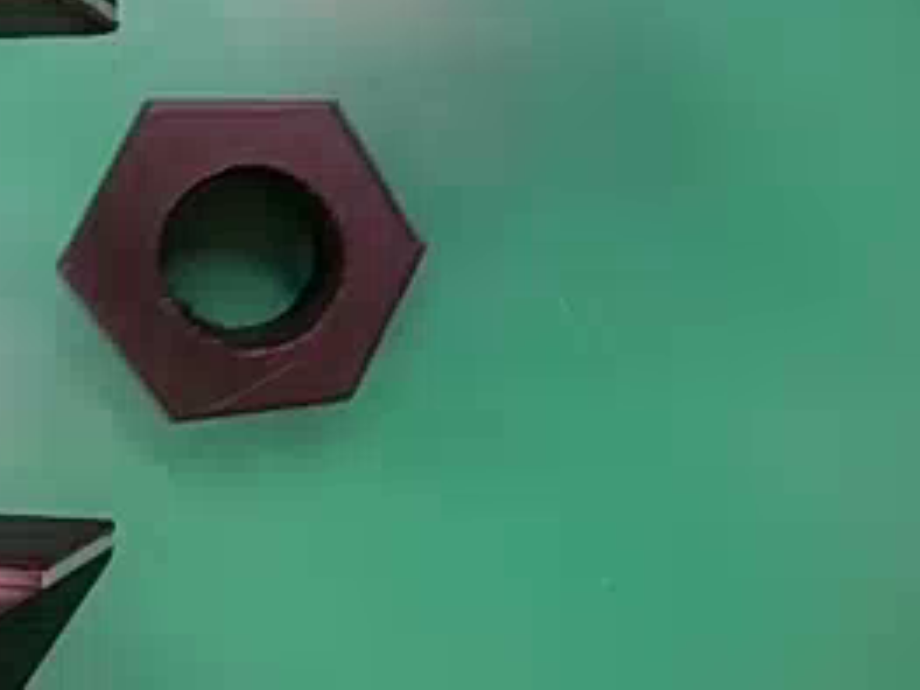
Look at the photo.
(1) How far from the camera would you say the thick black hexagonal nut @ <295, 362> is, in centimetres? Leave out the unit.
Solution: 21.2
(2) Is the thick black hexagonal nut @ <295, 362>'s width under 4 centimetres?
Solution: No
